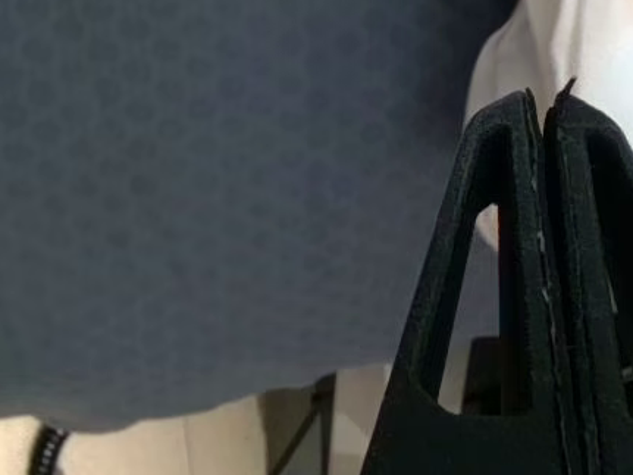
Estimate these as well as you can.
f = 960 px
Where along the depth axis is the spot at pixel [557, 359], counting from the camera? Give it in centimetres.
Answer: 8.8 cm
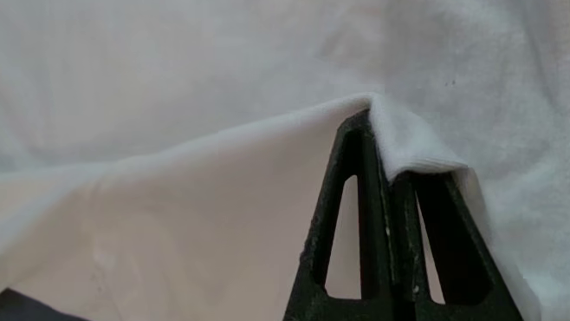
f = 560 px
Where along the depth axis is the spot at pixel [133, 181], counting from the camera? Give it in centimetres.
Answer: 23.6 cm
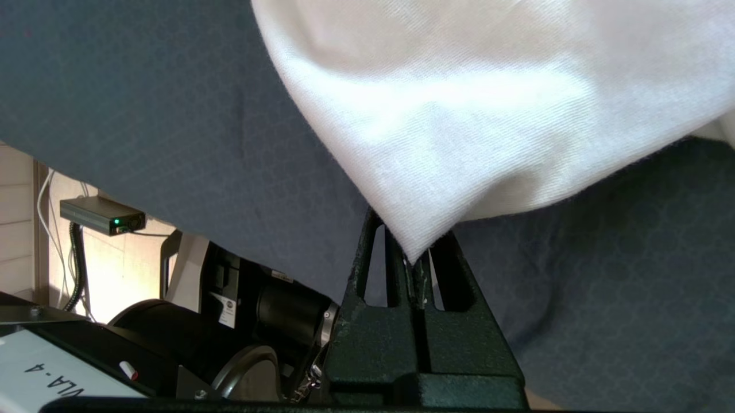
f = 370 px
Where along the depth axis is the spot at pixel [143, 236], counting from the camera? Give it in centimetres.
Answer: 108.3 cm
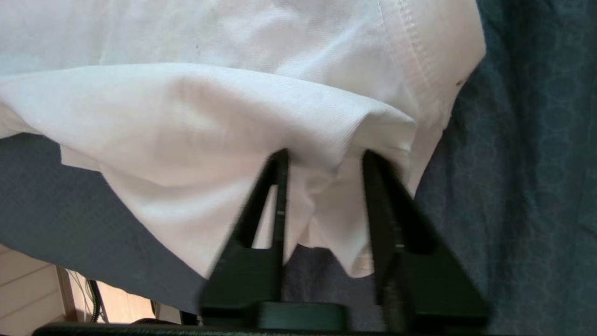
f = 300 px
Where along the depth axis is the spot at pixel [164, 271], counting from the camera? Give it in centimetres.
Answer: 22.4 cm
